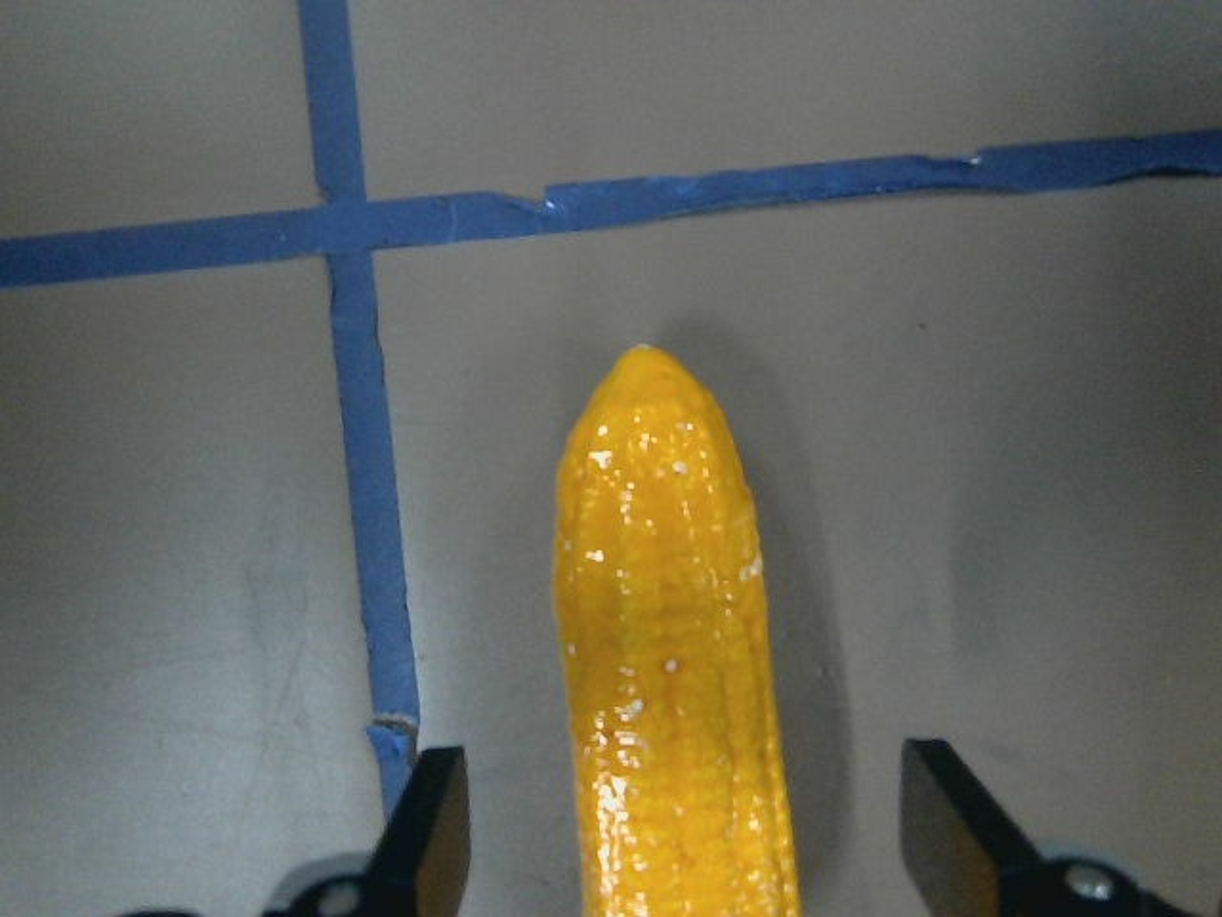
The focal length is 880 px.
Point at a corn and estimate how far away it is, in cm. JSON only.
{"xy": [669, 631], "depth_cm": 15.5}
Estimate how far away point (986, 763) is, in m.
0.19
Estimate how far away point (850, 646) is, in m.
0.19
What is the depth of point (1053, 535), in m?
0.19
